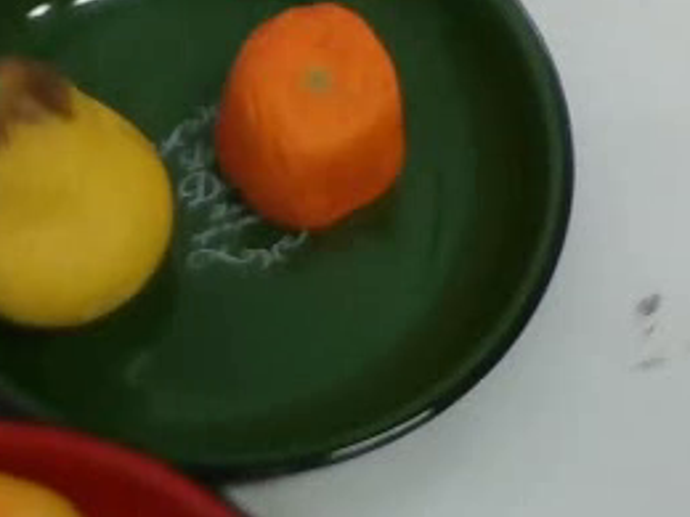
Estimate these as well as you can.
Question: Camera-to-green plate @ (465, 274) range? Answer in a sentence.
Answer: I'd estimate 53 centimeters.

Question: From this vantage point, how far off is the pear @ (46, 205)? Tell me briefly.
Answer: Depth: 46 centimeters.

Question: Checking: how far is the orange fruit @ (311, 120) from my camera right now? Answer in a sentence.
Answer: That's 50 centimeters.

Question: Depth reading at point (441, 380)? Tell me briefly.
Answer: Somewhere near 49 centimeters.

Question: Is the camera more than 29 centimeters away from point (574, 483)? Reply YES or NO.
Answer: YES

